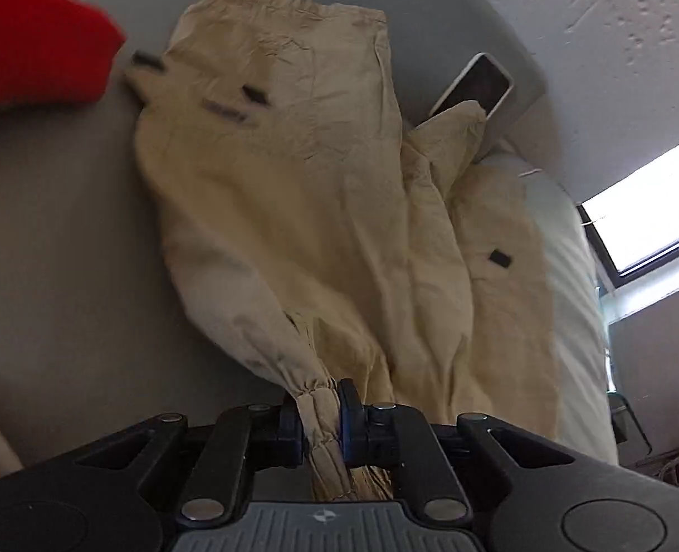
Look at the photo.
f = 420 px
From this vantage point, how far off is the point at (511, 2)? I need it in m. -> 0.623 m
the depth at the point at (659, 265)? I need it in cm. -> 113.2 cm
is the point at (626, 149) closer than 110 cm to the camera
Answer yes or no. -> yes
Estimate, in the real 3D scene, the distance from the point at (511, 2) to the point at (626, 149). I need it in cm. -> 45.2 cm
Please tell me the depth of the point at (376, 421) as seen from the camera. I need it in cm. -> 10.4 cm
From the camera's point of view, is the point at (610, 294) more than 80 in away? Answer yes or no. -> no
